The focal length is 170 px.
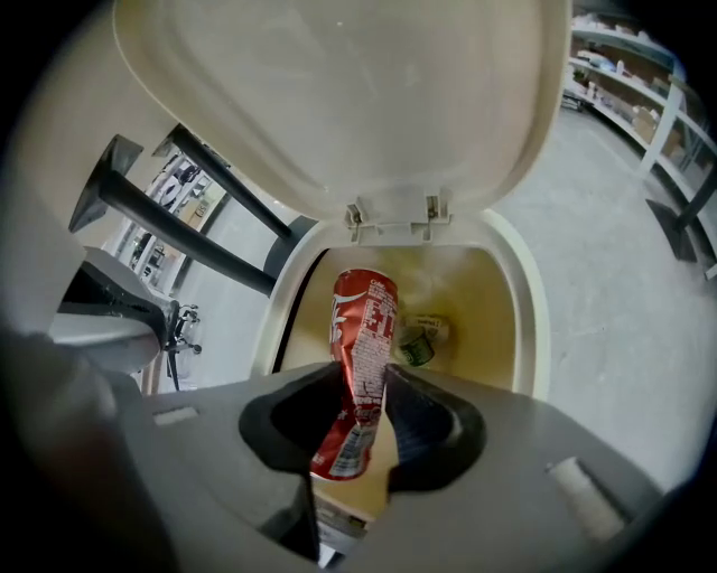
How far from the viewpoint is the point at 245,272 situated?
0.471m

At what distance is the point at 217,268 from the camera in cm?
39.2

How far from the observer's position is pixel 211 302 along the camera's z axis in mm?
996

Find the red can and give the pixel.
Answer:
(363,337)

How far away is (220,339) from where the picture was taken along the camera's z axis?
80.0cm

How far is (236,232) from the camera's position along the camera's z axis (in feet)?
4.199

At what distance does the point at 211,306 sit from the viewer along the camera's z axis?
0.979m

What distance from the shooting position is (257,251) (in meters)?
0.986

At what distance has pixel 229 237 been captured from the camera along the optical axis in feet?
4.311
